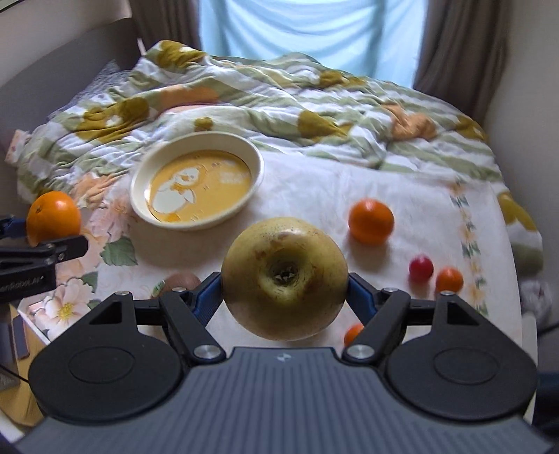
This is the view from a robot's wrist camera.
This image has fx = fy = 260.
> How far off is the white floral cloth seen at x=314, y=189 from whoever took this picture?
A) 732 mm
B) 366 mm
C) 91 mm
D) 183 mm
B)
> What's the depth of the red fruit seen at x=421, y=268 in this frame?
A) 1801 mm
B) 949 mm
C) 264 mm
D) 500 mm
C)
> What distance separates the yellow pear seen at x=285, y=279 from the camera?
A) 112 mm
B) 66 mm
A)
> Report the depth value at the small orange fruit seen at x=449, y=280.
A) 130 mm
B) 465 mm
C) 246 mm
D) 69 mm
C)
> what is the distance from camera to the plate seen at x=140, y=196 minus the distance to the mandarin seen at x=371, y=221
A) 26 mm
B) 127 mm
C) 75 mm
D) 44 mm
D)
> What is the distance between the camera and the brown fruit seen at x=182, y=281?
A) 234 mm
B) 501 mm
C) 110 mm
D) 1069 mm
A)
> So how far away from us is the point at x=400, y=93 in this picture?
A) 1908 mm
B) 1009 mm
B)
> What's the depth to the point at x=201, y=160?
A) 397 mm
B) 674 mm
A)
